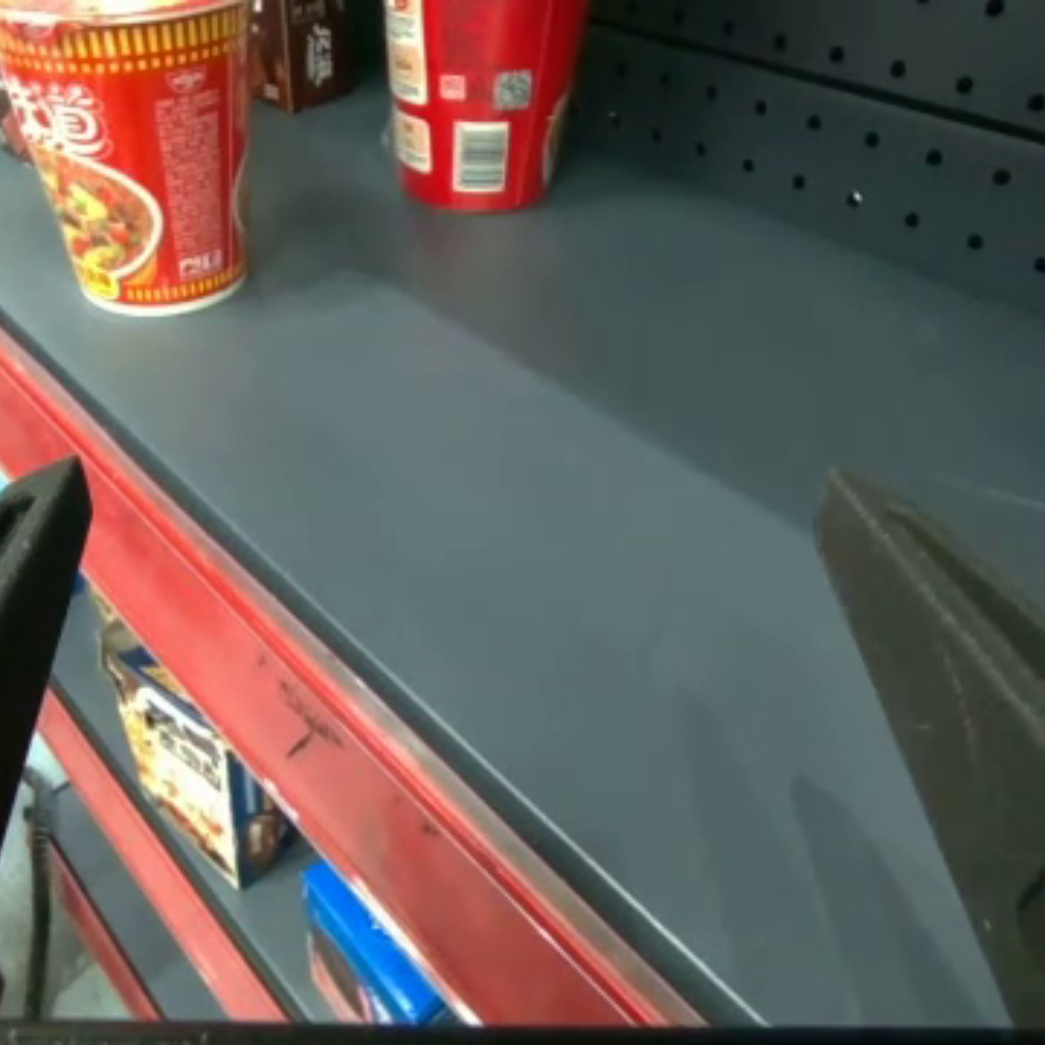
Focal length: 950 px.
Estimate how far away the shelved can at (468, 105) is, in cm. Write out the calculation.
Physical size ~ 7.6 cm
Edge pixels: (396, 105), (567, 105)
Size in pixels = 567 - 396 = 171 px
Distance from the camera = focal length * physical size / size in pixels = 950 * 7.6 / 171 = 42.2 cm
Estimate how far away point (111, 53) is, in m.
0.31
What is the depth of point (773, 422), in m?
0.32
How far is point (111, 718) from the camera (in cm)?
68.7
